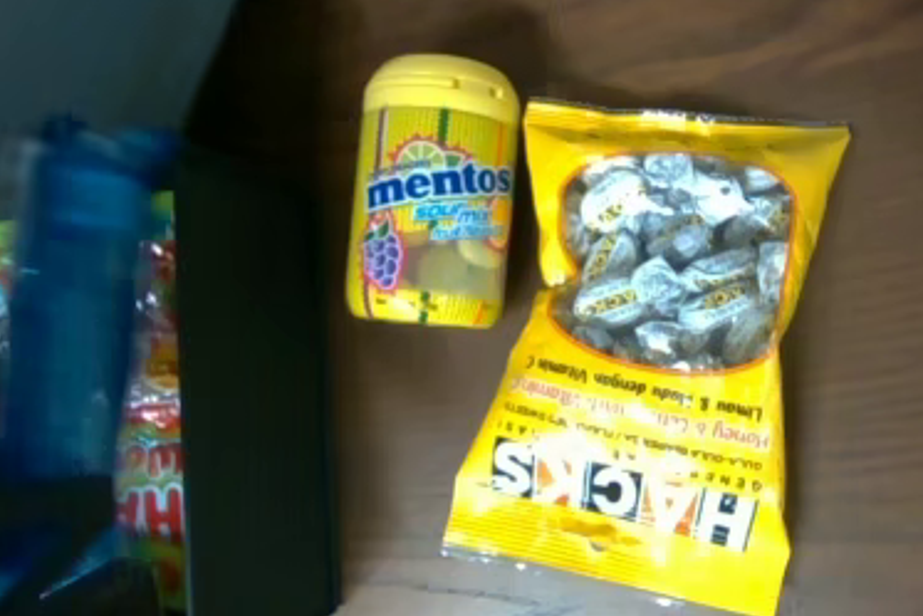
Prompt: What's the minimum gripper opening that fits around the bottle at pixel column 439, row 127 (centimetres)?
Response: Maybe 5.3 centimetres.

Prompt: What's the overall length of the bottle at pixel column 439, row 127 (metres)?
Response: It measures roughly 0.090 metres.

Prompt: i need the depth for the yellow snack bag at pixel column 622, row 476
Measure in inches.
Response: Maybe 10.3 inches.

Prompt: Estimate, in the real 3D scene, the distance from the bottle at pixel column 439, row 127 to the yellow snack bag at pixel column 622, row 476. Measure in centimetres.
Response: Around 13.0 centimetres.

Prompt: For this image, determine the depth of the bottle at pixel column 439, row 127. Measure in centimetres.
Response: I'd estimate 26.9 centimetres.

